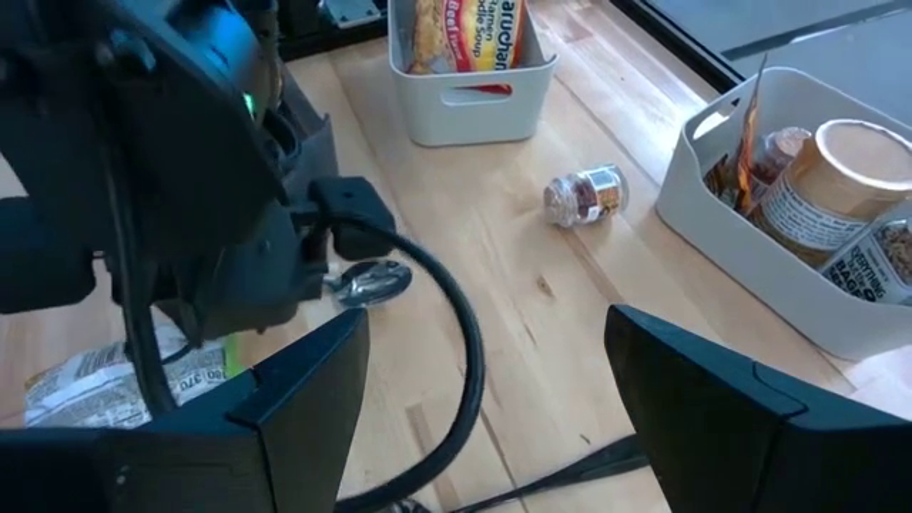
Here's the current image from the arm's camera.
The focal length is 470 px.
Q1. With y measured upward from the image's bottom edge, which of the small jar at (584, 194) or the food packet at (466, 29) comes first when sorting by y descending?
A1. the food packet

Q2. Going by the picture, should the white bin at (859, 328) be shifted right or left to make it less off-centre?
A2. left

